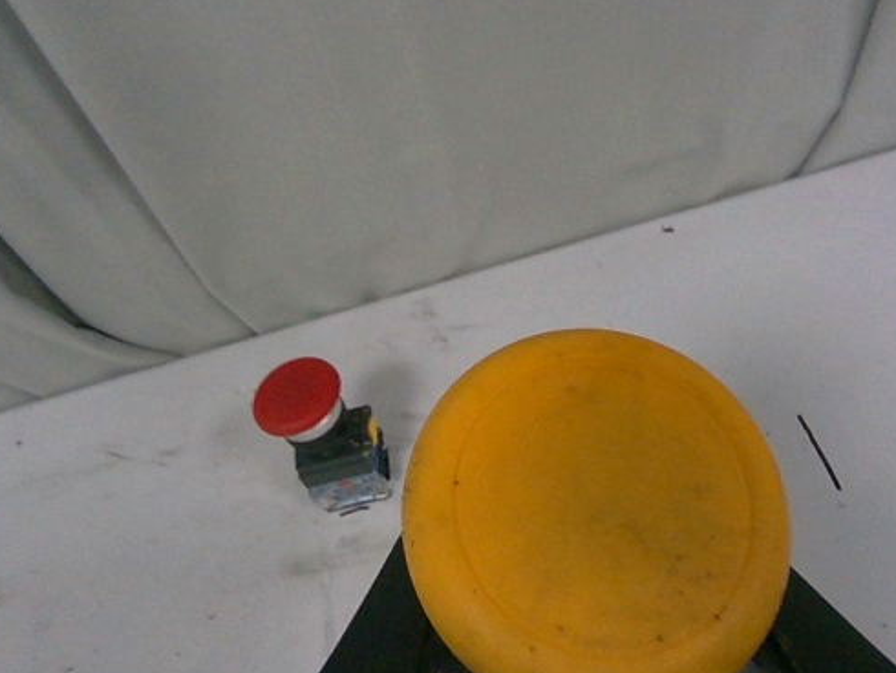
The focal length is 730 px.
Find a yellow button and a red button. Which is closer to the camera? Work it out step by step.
Yellow button: pixel (597, 527), depth ≈ 6.5 cm
Red button: pixel (297, 394), depth ≈ 29.7 cm
Depths: 6.5 < 29.7
Answer: yellow button
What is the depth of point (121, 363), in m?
0.422
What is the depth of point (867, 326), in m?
0.344
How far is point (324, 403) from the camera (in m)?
0.293
